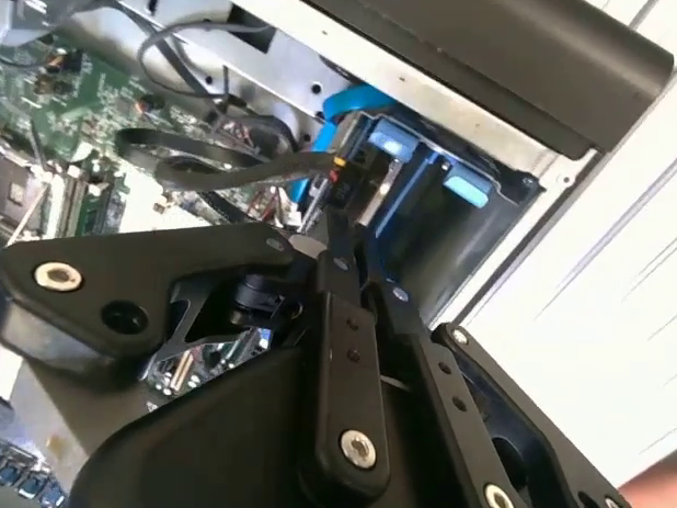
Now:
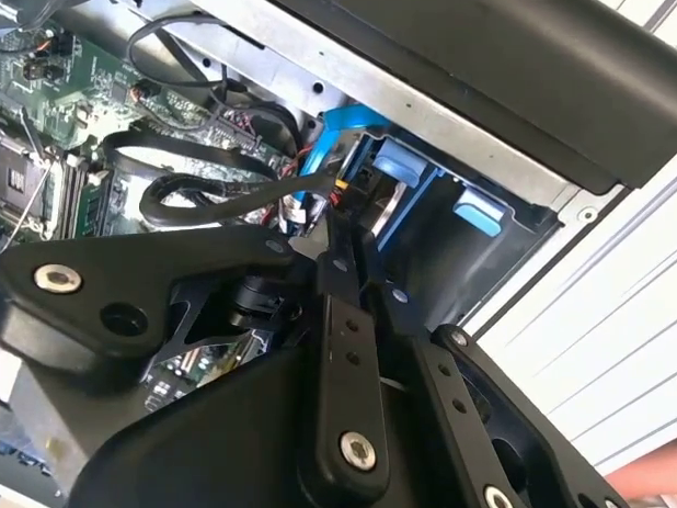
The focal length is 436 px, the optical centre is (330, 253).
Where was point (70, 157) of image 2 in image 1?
[72, 168]
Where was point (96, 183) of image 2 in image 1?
[97, 194]
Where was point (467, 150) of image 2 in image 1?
[455, 120]
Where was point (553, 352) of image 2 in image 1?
[544, 364]
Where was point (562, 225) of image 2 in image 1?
[544, 190]
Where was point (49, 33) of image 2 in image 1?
[61, 51]
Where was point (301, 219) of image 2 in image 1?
[298, 222]
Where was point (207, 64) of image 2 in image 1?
[210, 81]
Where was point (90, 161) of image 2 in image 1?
[91, 173]
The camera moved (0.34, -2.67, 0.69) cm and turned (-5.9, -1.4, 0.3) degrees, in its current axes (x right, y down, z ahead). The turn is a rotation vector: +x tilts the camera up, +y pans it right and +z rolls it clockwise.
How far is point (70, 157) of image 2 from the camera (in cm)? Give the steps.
In image 1: (72, 168)
Lens distortion: small
Without the rotation = (72, 168) rotated by (5.9, 1.4, -0.3) degrees = (79, 123)
Disparity in y = 123 - 157 = -34 px
Pixels from centre = 123 - 253 = -130 px
Depth = (focal length · move down - pixels from centre · move ahead) / disparity = (436 · (-2.67) - (-130) · 0.69) / (-34) = (-1164.12 - (-89.7)) / (-34) = -1074.42 / (-34) = 31.6 cm
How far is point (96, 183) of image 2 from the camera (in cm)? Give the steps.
In image 1: (97, 194)
Lens distortion: small
Without the rotation = (97, 194) rotated by (5.9, 1.4, -0.3) degrees = (106, 150)
Disparity in y = 150 - 183 = -33 px
Pixels from centre = 150 - 253 = -103 px
Depth = (focal length · move down - pixels from centre · move ahead) / disparity = (436 · (-2.67) - (-103) · 0.69) / (-33) = (-1164.12 - (-71.07)) / (-33) = -1093.05 / (-33) = 33.1 cm
